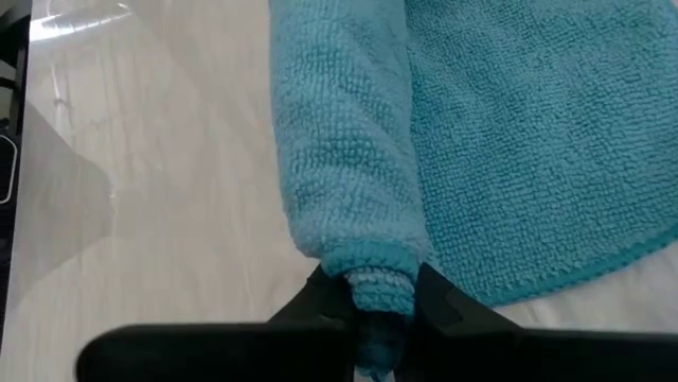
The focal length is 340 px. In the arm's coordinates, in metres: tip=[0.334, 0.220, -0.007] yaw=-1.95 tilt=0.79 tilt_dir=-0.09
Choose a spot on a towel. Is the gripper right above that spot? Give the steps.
Towel: at (350, 159)
Where the gripper would land: (374, 250)
Gap right in the picture ~ 0.001 m
Gap up in the picture ~ 0.017 m
Picture right, in the arm's axes = (cos(yaw), sin(yaw)) = (cos(-1.95), sin(-1.95)) = (-0.370, -0.929)
Picture up, in the arm's axes = (-sin(yaw), cos(yaw)) = (0.929, -0.370)
Move = gap right * picture right + gap up * picture up = 0.001 * (-0.370, -0.929) + 0.017 * (0.929, -0.370) = (0.015, -0.007) m
Goal = tip + move = (0.334, 0.220) + (0.015, -0.007) = (0.349, 0.213) m
Length of the move = sqrt(0.015**2 + (-0.007)**2) = 0.017 m
Lined up (within 0.02 m)? 0.017 < 0.02, so yes
